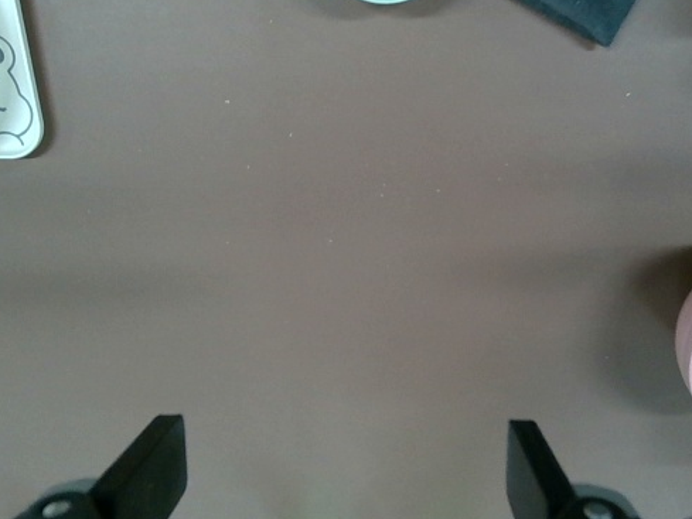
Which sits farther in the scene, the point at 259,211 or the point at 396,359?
the point at 396,359

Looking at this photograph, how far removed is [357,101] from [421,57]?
7.1 centimetres

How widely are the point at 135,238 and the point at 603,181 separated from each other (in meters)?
0.470

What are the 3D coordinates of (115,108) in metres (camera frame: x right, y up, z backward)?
(-0.217, 0.143, -0.525)

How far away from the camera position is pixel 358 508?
2.211 feet

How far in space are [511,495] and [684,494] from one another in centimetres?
65.0

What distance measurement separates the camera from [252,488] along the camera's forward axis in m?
0.673

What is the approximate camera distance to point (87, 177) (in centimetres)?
55.1

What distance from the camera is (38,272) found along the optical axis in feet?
1.932

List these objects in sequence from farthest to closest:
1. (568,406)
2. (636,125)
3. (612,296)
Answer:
(568,406) → (612,296) → (636,125)

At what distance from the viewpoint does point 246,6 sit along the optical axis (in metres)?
0.484

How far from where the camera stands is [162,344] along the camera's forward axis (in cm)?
61.0

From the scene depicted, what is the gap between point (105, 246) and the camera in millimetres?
575

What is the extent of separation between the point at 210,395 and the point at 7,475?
27.2cm

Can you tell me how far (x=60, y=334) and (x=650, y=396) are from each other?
2.132 ft

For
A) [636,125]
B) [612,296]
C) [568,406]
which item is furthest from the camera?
[568,406]

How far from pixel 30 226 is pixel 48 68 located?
16.0 centimetres

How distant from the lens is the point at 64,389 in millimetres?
637

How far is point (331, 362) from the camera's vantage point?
0.605 meters

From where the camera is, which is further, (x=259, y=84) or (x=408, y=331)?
(x=408, y=331)

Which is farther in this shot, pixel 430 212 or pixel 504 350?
pixel 504 350

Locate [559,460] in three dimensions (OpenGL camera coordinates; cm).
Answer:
(25.0, -23.5, -63.1)

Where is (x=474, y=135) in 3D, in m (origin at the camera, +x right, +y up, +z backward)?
(0.122, 0.118, -0.508)
